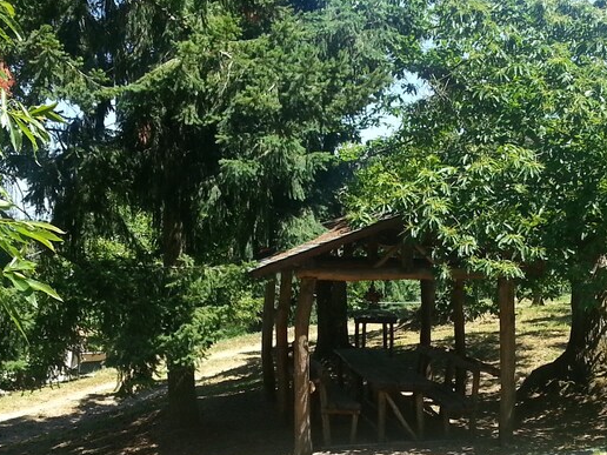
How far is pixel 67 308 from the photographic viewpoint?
11764mm

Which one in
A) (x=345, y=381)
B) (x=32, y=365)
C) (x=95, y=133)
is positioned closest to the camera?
(x=32, y=365)

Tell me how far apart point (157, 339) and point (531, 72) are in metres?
5.39

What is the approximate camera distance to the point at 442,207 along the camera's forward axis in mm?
11187

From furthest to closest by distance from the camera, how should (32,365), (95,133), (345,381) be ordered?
1. (345,381)
2. (95,133)
3. (32,365)

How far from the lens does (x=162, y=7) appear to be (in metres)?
12.3

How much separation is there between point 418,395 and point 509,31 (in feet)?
16.7

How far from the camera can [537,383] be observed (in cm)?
1636

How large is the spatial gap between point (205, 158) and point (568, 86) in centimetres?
512

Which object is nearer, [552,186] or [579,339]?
[552,186]

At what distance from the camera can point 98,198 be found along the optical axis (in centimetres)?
1440

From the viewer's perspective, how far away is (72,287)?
11.6 metres

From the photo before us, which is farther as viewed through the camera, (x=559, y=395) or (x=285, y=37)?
(x=559, y=395)

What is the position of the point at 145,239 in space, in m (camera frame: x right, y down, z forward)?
(-2.86, 0.23, 18.09)

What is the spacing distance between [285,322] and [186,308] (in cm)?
437

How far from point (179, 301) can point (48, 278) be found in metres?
1.54

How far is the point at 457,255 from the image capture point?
12.3 meters

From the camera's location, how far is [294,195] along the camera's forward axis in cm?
1342

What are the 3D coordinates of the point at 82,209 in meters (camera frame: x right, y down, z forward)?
(-3.16, -0.24, 14.39)

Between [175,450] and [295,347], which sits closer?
[295,347]

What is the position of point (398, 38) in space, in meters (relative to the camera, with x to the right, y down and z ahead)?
(1.21, -2.40, 13.14)

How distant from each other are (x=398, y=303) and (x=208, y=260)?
1761 centimetres

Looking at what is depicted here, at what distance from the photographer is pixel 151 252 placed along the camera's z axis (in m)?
13.9
